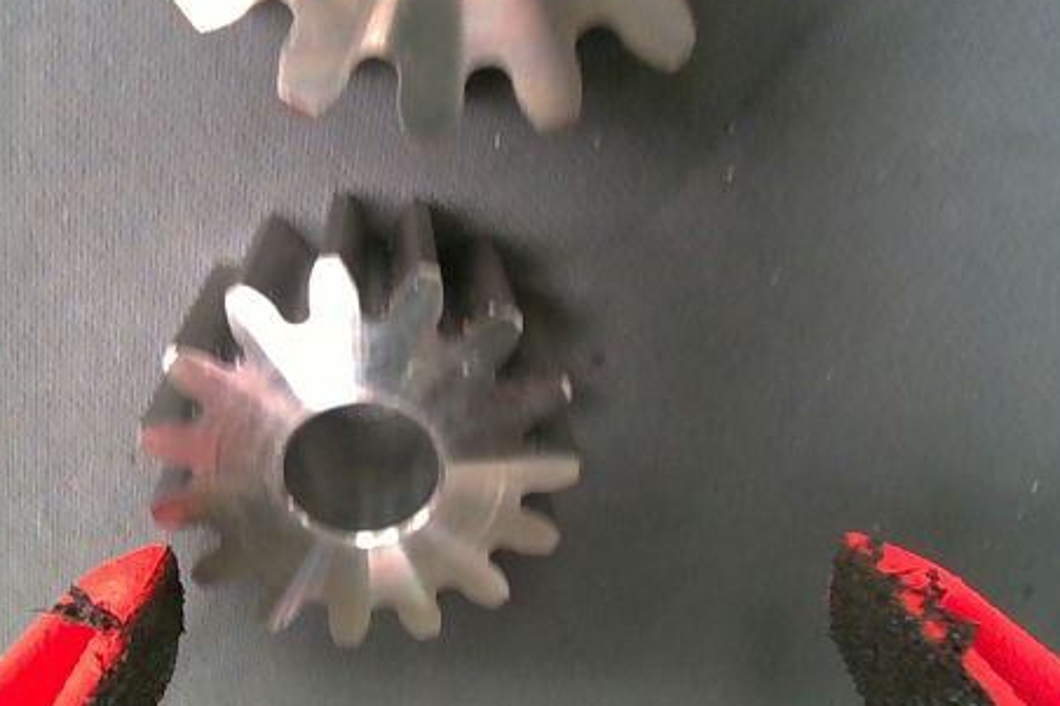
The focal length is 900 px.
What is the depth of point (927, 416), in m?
0.11
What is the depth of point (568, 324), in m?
0.10
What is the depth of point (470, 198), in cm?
9.8
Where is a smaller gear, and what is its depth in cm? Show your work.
Pixel: (301, 383)
Endpoints: (176, 527), (521, 342)
Apparent size = sqrt((521 - 176)^2 + (527 - 342)^2) = 391 px
Actual size: about 3.6 cm
Distance = focal length * actual size / apparent size = 900 * 3.6 / 391 = 8.3 cm
